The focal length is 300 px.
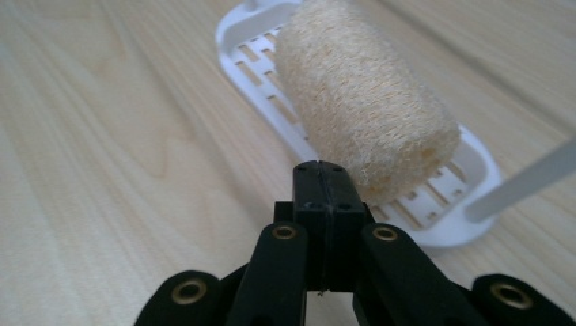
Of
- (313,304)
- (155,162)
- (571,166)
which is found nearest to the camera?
(571,166)

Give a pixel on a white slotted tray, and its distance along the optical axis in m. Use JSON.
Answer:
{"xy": [258, 61], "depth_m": 0.171}

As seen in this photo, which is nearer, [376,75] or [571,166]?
[571,166]

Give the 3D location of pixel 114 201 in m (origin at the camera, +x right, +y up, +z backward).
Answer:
(-0.077, -0.017, -0.131)

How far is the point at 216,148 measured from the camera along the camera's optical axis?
0.476 feet

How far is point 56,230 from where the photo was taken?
0.409ft

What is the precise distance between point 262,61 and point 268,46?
13 millimetres

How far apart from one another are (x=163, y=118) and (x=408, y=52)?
0.148 meters

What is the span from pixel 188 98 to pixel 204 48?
3.9cm

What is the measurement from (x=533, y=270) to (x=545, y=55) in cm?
14.0

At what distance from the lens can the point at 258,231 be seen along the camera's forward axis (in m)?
0.126

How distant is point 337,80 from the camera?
10.9 cm

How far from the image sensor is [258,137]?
149 millimetres

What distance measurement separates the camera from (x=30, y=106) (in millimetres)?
155

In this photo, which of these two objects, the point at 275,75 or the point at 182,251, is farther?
the point at 275,75

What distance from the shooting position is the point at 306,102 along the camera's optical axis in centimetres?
11.8

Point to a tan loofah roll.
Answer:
[360, 102]

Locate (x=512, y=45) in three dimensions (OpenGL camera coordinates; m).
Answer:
(0.143, 0.074, -0.185)

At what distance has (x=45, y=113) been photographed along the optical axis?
15.3 centimetres
